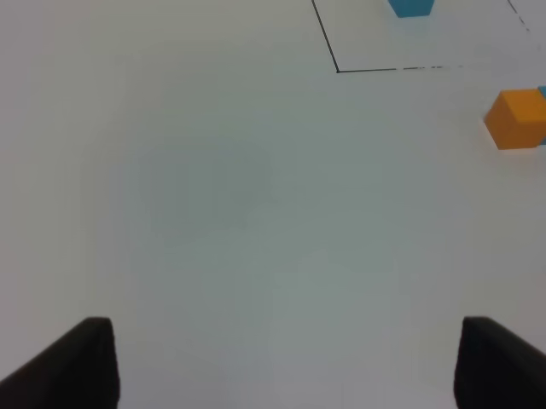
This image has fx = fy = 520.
farther from lens, the point at (x=153, y=347) or the point at (x=62, y=100): point at (x=62, y=100)
est. distance the point at (x=255, y=382) to the point at (x=437, y=27) (m): 0.43
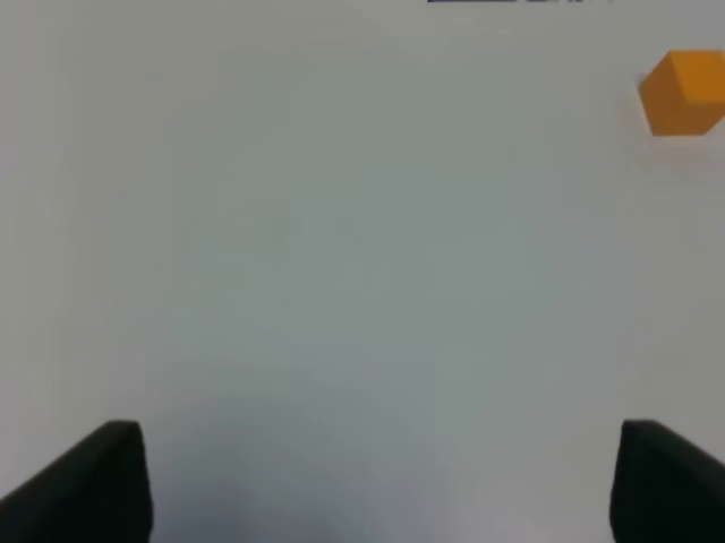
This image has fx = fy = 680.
est. distance the point at (x=219, y=217) to the point at (x=70, y=204) (m): 0.07
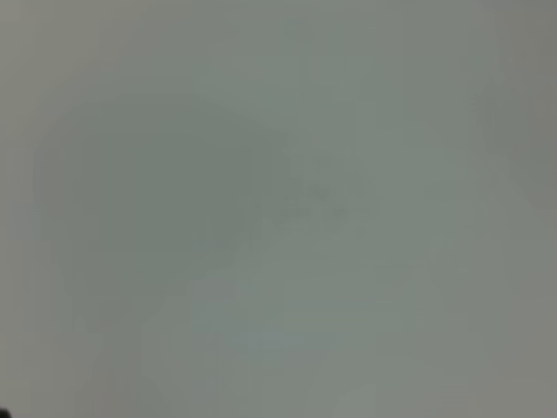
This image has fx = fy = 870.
est. distance the point at (x=462, y=123) to the point at (x=481, y=104) (m): 0.02
